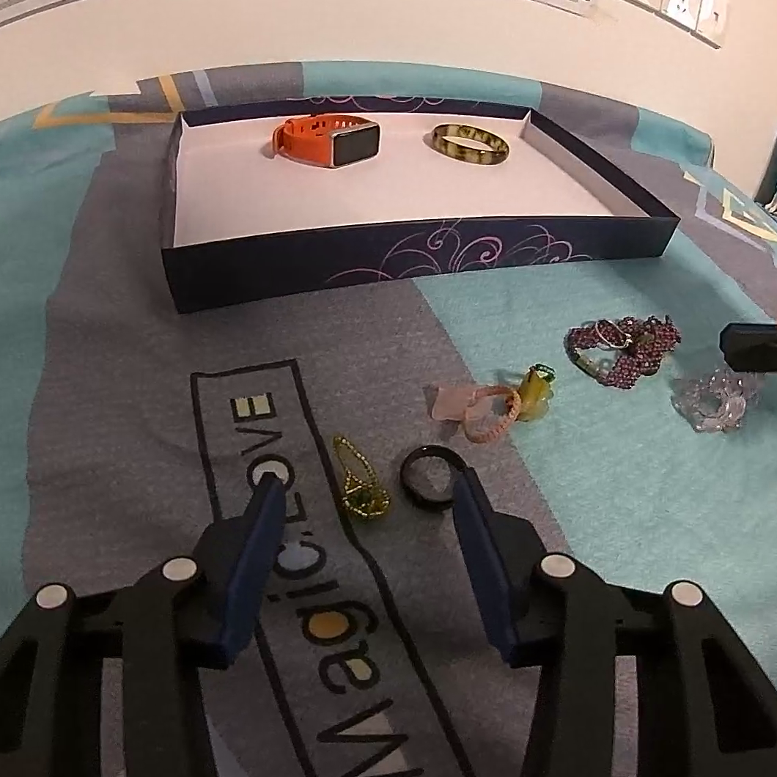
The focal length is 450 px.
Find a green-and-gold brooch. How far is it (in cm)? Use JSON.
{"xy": [360, 487], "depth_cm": 13.2}
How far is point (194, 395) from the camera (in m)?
0.149
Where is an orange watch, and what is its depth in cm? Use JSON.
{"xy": [328, 139], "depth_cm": 24.9}
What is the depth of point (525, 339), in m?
0.184
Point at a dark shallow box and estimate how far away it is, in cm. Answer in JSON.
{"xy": [422, 258], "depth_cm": 19.5}
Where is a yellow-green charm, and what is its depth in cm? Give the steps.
Location: (537, 393)
Edges: (532, 421), (538, 364)
Span in pixels = √((538 − 532)² + (421 − 364)²) = 57 px
Real span ≈ 2.1 cm
Distance from the camera = focal length × real span / span in pixels = 450 × 2.1 / 57 = 16.6 cm
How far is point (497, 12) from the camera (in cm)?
32.8
